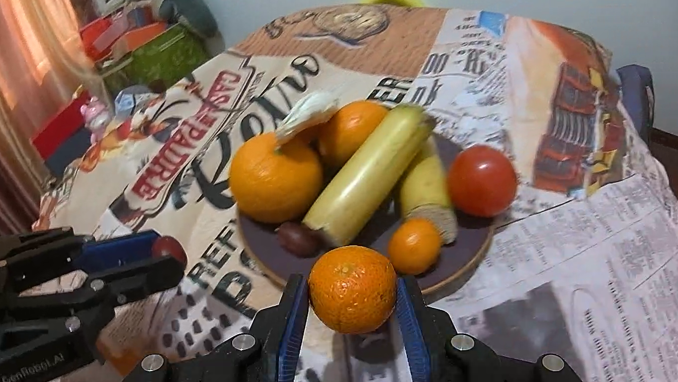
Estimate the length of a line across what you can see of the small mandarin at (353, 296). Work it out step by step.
Physical size ≈ 3.5 cm
Endpoints: (353, 245), (353, 334)
Size in the image = 334 − 245 = 89 px
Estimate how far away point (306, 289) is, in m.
0.114
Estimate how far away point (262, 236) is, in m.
0.210
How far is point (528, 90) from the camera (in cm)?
28.9
